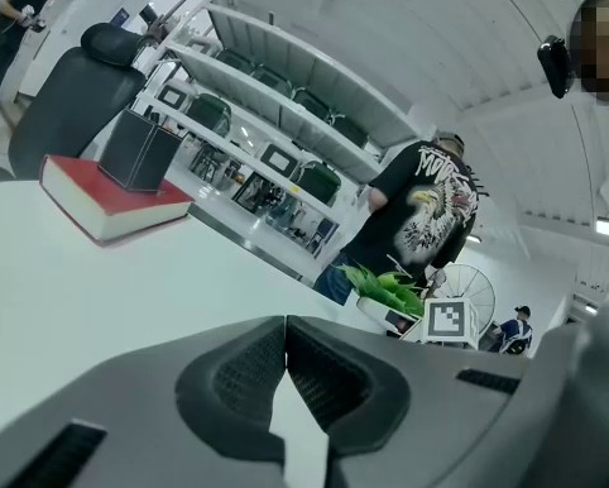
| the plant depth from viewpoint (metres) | 0.35 |
